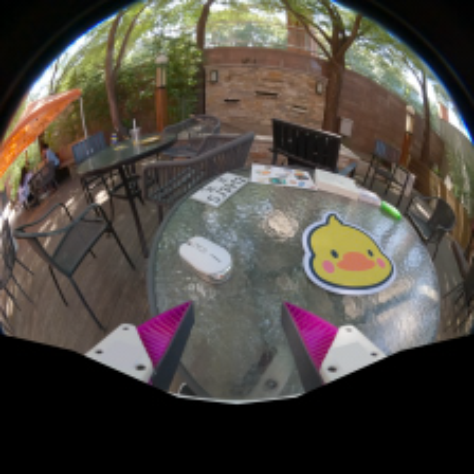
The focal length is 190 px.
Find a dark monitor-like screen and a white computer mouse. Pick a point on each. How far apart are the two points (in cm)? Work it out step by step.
Dark monitor-like screen: at (307, 144), depth ≈ 95.4 cm
White computer mouse: at (206, 257), depth ≈ 28.8 cm
Offset across the image ≈ 74.7 cm
Depth offset = 95.4 - 28.8 = 66.6 cm
Total distance = √(offset across the image² + depth offset²) = √(74.7² + 66.6²) = 100.1 cm
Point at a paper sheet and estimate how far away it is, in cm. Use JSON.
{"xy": [221, 191], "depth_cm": 47.9}
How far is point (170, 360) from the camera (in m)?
0.084
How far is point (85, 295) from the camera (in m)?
0.932
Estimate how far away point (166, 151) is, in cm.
173.3
